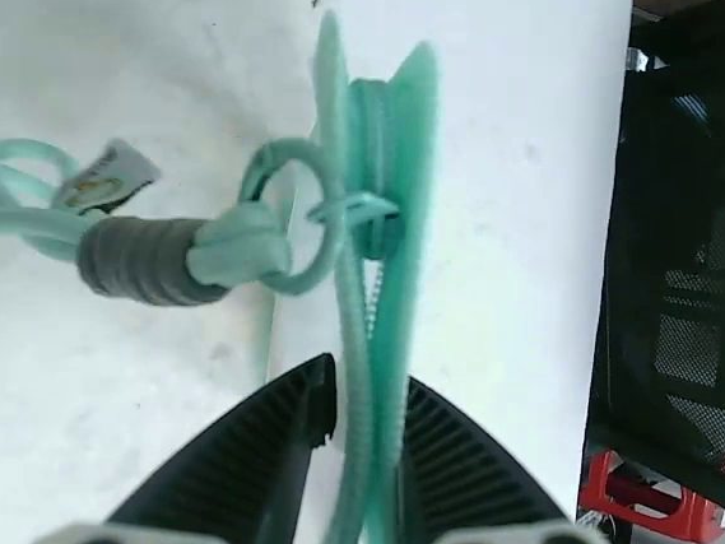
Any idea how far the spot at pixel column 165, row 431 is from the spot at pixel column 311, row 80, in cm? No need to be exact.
18
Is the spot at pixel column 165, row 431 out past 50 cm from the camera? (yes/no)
no
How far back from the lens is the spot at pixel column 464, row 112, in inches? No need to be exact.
14
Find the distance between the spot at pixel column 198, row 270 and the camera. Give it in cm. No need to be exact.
12
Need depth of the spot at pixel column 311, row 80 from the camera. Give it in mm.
291
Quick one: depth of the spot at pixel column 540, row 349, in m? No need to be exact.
0.45
